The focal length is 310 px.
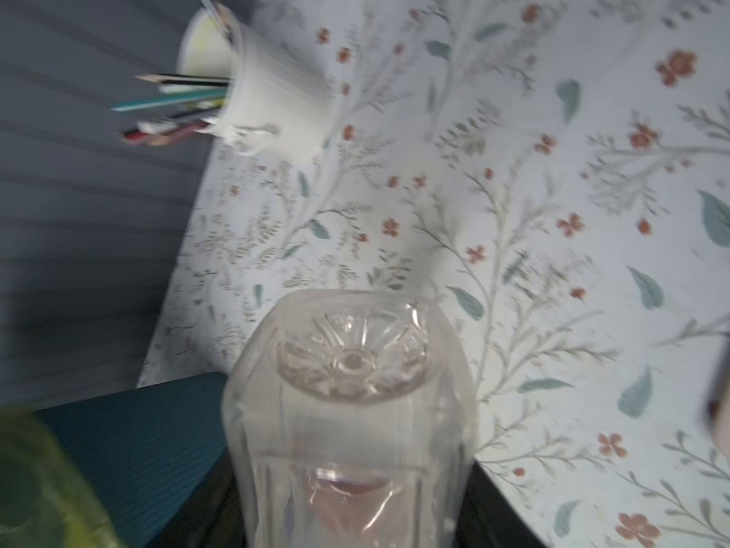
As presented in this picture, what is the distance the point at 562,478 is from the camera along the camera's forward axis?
220 millimetres

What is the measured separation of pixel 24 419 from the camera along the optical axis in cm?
26.2

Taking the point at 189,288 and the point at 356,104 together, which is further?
the point at 189,288

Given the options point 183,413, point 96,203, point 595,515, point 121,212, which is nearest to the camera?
point 595,515

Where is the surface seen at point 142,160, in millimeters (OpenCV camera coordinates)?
(-326, -155, 426)

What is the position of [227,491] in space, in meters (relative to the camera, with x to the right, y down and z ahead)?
(-0.031, 0.045, 0.068)

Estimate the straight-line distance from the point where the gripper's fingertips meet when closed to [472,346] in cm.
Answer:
18.0

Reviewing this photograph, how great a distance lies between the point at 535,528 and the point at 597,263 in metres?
0.181

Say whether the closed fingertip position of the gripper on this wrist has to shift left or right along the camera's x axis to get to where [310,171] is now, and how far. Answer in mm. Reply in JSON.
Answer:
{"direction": "left", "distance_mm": 57}

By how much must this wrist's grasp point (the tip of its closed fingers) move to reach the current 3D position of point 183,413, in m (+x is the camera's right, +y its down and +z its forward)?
(-0.207, 0.103, 0.255)

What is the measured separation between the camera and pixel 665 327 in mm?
189

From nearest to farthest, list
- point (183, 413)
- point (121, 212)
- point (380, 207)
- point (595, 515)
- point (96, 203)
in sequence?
point (595, 515), point (380, 207), point (183, 413), point (96, 203), point (121, 212)

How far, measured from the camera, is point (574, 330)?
0.213 meters

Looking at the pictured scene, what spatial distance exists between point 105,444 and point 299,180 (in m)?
0.312

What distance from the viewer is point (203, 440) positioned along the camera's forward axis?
0.344 m

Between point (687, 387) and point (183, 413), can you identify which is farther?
point (183, 413)

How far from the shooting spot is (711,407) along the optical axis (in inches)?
7.12

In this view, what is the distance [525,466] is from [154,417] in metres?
0.360

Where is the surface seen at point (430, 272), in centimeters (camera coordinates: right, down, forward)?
(5.4, -0.1, 26.7)

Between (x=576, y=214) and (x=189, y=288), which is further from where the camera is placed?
(x=189, y=288)

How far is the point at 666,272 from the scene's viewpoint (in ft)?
0.617

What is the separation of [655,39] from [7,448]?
525mm

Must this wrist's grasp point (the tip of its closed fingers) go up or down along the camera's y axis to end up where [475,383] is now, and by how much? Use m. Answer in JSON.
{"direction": "down", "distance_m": 0.032}

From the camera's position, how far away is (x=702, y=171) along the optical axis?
179mm

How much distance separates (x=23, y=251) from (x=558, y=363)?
0.621m

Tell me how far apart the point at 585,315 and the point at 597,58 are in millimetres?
154

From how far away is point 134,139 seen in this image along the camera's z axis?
0.761 feet
